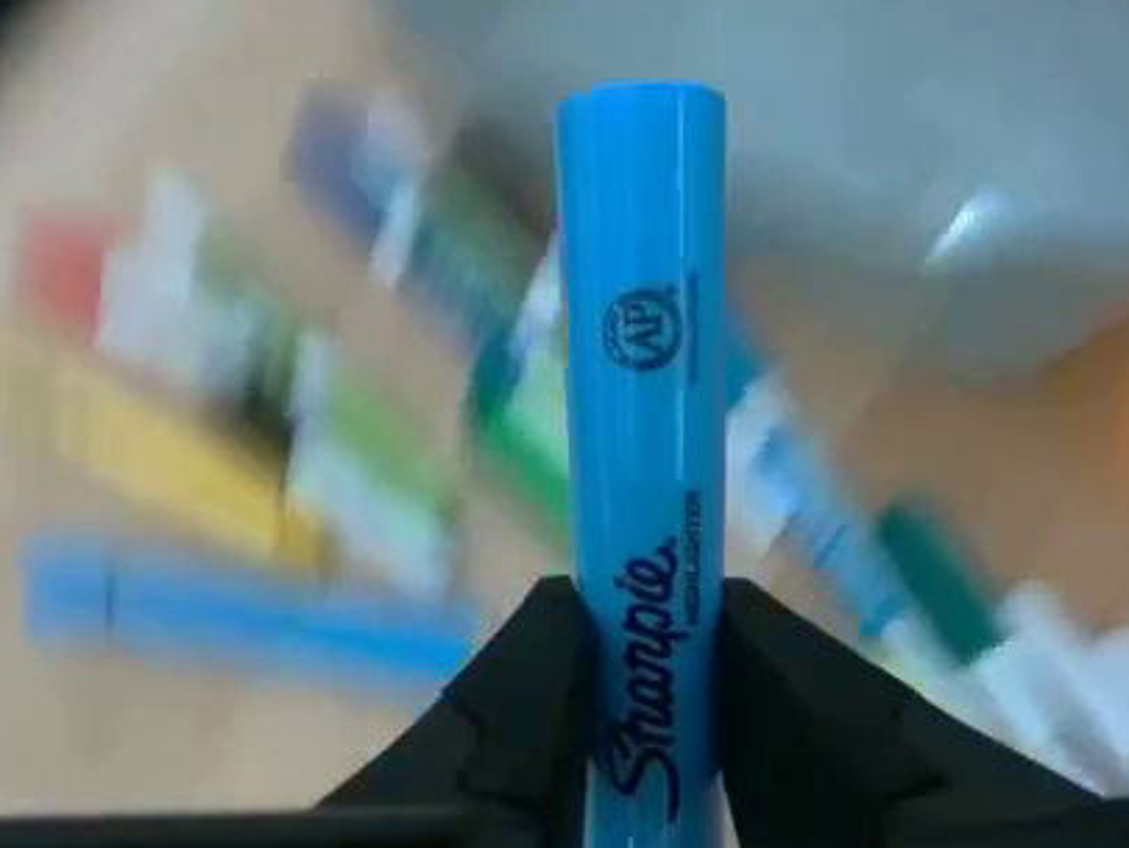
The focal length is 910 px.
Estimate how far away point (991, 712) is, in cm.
18.9
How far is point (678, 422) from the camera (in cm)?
8.6
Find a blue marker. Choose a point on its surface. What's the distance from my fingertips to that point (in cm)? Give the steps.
Where the fingertips would meet: at (637, 613), depth ≈ 11.0 cm
Blue marker: at (642, 129), depth ≈ 8.1 cm
Forward = object depth − fingertip depth = 8.1 − 11.0 = -2.9 cm
Right of the fingertips ≈ -0.2 cm
Down from the fingertips ≈ -4.8 cm
Straight-line distance = √(forward² + right² + down²) = √((-2.9)² + (-0.2)² + (-4.8)²) = 5.6 cm
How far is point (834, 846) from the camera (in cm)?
6.6
